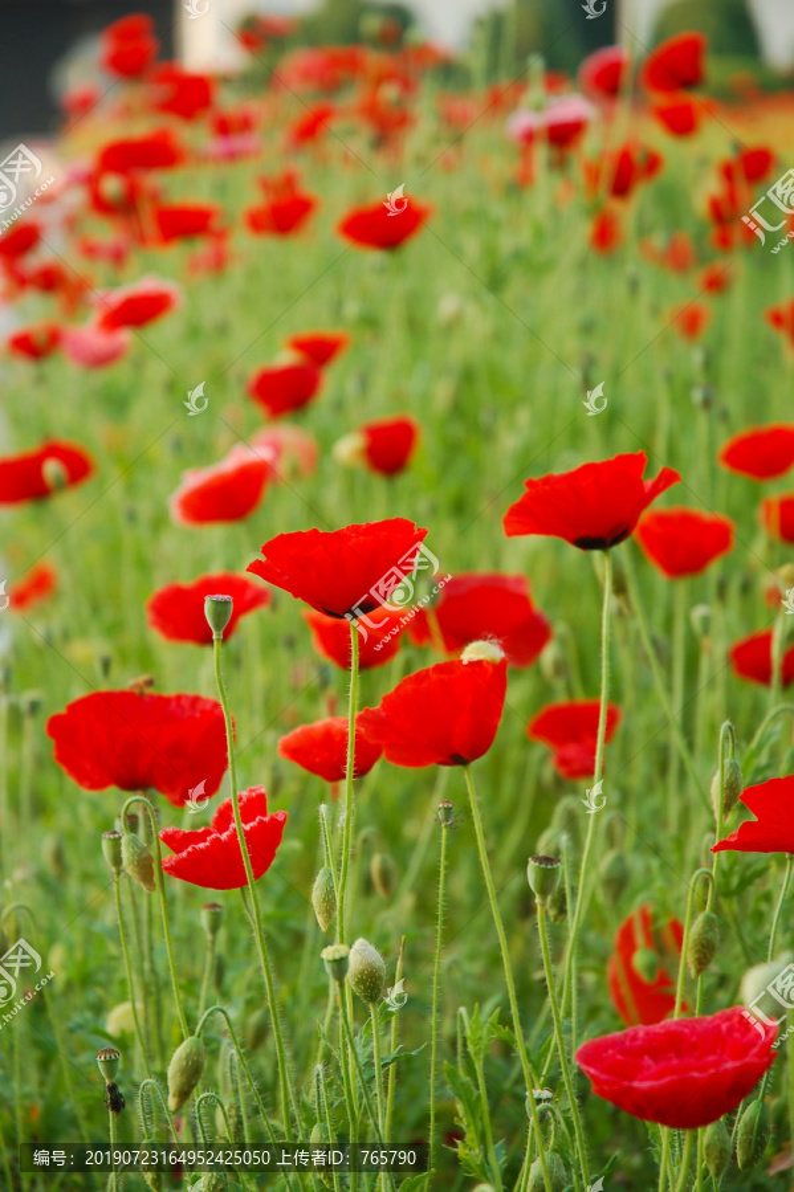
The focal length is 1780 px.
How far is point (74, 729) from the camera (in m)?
0.762
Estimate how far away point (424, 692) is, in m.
0.703
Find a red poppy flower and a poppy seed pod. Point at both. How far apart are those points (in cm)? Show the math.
Red poppy flower: pixel (680, 1066), depth ≈ 63.3 cm
Poppy seed pod: pixel (184, 1072), depth ≈ 69.2 cm
Difference across the image ≈ 18.5 cm
Depth difference = 69.2 - 63.3 = 5.9 cm
Distance = √(difference across the image² + depth difference²) = √(18.5² + 5.9²) = 19.4 cm
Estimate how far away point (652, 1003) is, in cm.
87.5
